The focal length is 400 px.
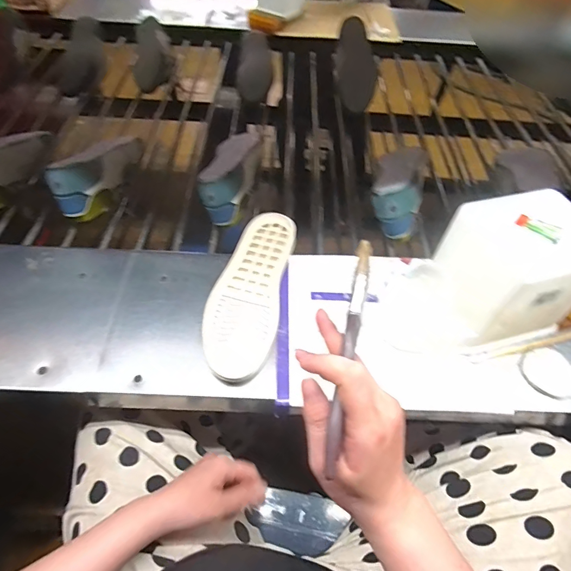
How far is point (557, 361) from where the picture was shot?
0.545 meters

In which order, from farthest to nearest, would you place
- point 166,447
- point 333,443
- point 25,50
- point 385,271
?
point 25,50 > point 385,271 > point 166,447 > point 333,443

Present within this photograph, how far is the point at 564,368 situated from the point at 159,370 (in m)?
0.544

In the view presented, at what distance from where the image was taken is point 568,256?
1.490 ft

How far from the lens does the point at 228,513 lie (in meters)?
0.441

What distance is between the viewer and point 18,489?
0.840 meters

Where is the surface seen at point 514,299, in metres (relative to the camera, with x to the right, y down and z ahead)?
(0.276, 0.017, 0.475)

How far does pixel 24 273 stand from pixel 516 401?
70.3 centimetres

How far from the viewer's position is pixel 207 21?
1236mm

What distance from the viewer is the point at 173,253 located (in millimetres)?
635

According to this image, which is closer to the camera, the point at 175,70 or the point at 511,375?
the point at 511,375

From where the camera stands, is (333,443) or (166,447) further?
(166,447)

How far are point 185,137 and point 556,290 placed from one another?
1183 millimetres

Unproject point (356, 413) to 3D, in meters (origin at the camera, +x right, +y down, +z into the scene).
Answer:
(0.047, 0.085, 0.263)

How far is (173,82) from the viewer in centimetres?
105.3

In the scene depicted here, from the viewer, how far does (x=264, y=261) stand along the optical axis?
0.614 meters

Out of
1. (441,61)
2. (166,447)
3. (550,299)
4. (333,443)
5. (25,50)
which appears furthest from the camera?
(441,61)

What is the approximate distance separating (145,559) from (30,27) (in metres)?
1.348

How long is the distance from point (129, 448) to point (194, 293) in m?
0.225

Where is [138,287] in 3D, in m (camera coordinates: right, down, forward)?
(-0.217, 0.003, 0.582)

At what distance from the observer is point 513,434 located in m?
0.538

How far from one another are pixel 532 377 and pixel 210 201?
0.549 metres
